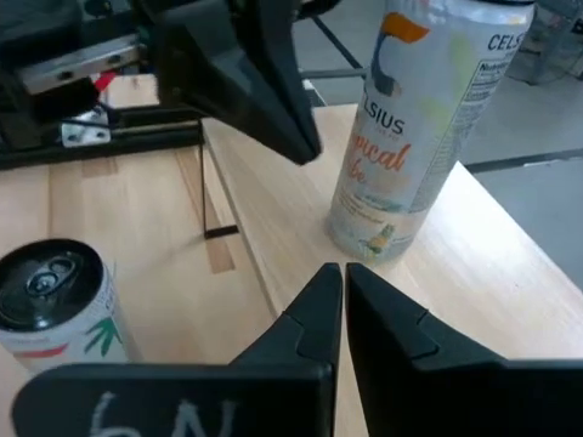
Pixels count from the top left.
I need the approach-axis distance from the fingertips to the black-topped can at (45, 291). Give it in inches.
2.8
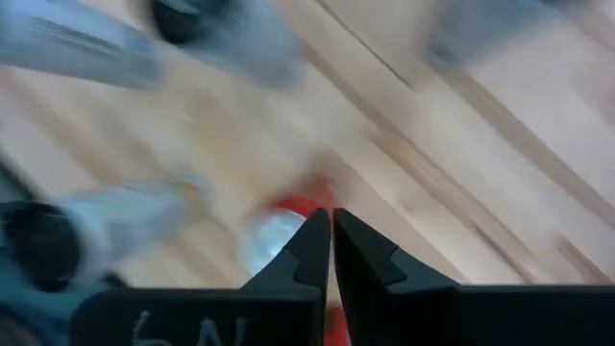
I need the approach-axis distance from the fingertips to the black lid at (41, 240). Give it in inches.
2.4
